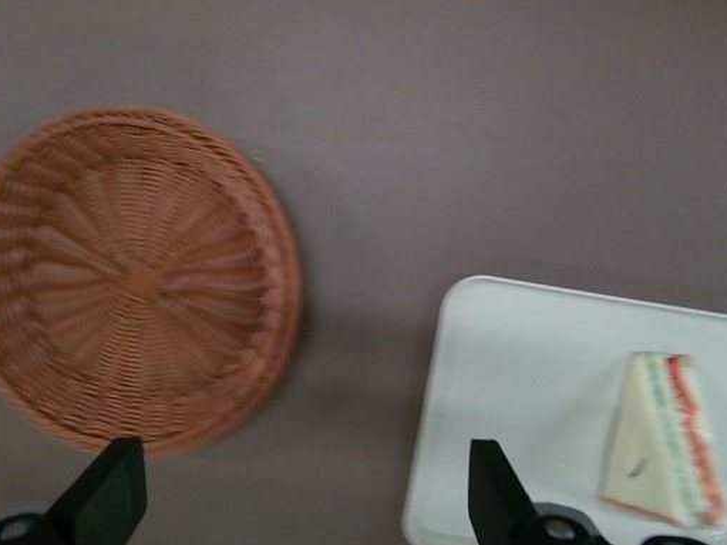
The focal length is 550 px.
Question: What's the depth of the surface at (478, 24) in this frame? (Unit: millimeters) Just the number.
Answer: 473

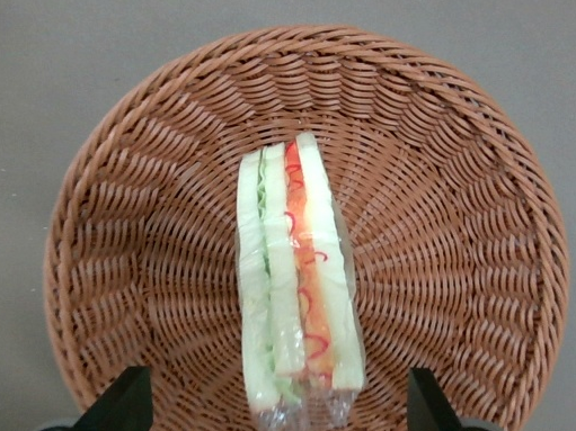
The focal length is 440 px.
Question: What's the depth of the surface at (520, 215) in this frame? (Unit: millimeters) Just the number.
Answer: 238

